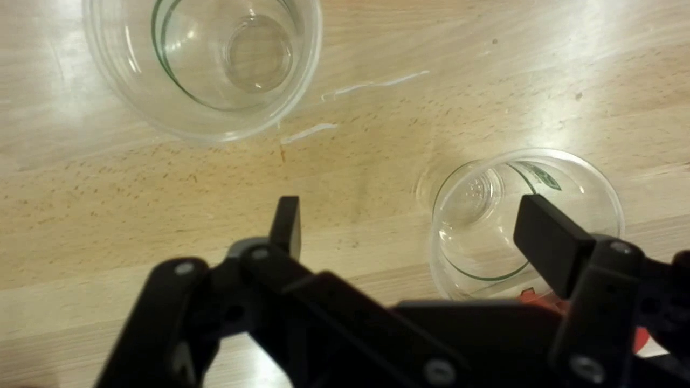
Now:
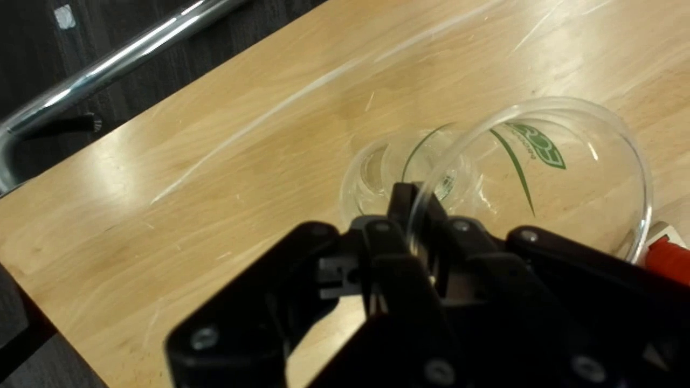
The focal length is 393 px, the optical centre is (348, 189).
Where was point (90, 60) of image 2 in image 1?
out of view
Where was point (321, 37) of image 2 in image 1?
out of view
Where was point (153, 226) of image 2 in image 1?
out of view
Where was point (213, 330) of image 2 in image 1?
on the gripper
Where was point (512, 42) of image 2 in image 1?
out of view
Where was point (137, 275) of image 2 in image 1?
out of view
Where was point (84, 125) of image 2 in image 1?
out of view
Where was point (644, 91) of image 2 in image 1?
[619, 68]
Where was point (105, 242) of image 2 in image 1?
out of view
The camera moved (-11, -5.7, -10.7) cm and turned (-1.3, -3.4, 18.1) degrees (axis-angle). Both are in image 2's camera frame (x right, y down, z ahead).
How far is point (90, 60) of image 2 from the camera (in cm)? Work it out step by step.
In image 1: out of view, so can't triangulate
Depth by eye ≈ 117.1 cm
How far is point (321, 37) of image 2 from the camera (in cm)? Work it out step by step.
In image 1: out of view, so can't triangulate
Depth by eye ≈ 34.7 cm
